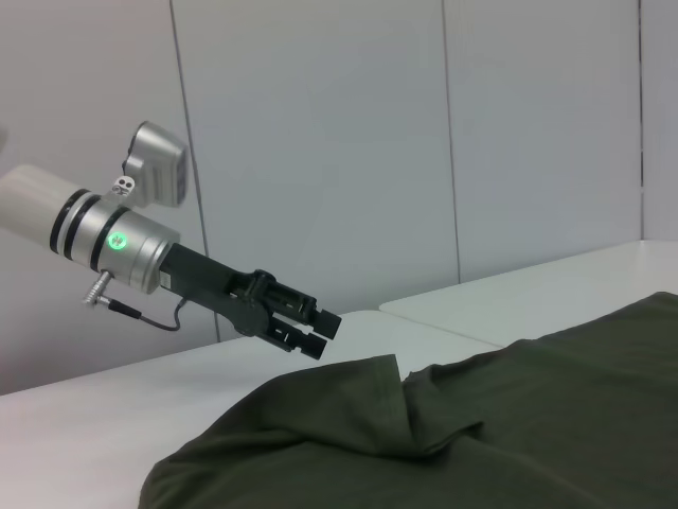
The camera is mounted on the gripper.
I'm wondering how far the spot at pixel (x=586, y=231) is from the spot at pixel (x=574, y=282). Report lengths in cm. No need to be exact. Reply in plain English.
~23 cm
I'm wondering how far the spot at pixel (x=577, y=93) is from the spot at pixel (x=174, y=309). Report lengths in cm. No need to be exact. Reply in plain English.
~74 cm
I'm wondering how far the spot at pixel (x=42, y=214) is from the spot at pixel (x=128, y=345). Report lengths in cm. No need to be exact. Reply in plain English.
~32 cm
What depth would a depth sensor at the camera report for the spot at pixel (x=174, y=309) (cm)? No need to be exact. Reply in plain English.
Maybe 83 cm.
